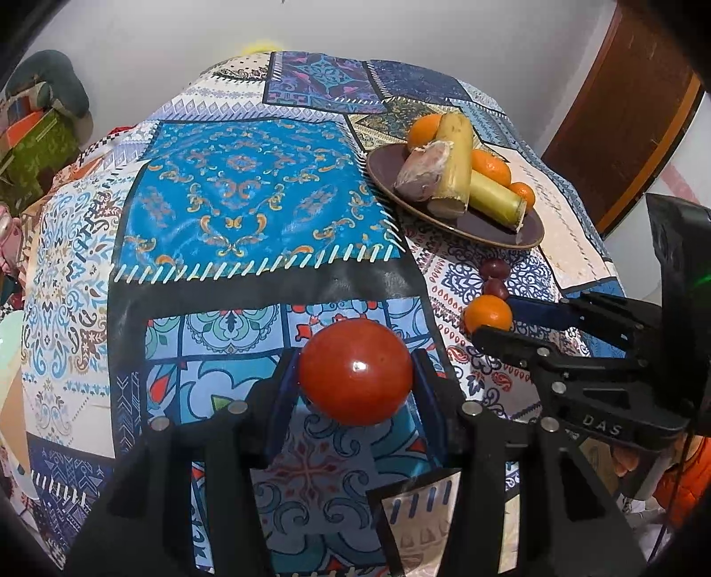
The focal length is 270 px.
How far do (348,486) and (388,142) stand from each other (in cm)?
36.4

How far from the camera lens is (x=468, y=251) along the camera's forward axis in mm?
220

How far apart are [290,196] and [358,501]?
0.705ft

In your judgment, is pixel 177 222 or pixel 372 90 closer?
pixel 177 222

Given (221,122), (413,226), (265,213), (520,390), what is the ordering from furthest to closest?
1. (221,122)
2. (413,226)
3. (265,213)
4. (520,390)

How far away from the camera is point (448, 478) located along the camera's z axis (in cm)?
11.8

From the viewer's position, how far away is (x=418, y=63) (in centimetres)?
101.6

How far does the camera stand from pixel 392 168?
0.257 meters

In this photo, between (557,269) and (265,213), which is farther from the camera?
(557,269)

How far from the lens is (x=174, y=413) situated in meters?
0.114

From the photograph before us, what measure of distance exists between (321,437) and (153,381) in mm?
104

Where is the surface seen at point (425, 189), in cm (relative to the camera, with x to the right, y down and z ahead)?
(4.8, -6.9, 18.1)

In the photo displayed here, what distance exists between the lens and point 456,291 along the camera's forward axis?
0.641 ft

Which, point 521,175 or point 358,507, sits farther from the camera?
point 521,175

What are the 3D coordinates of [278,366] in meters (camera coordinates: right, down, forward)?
(-0.031, 0.031, 0.101)

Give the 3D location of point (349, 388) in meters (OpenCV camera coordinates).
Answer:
(-0.003, 0.038, 0.096)

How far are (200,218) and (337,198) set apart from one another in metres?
0.109

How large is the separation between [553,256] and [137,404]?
1.304 feet

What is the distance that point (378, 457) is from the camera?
12.4 cm

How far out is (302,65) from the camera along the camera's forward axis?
0.380 metres

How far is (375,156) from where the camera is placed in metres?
0.252

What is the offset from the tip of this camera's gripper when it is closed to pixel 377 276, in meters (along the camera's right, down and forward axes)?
(0.014, -0.042, 0.055)

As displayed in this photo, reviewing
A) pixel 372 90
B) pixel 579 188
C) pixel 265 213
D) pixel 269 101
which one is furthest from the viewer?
pixel 579 188

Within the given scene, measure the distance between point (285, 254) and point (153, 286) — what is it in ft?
0.322

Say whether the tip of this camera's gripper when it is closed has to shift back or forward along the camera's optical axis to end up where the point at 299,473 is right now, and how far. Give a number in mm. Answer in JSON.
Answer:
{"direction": "back", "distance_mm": 19}

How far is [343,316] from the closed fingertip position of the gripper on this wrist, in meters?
0.040

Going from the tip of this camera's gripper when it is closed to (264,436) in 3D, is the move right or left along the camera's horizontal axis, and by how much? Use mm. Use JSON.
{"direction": "left", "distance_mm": 26}
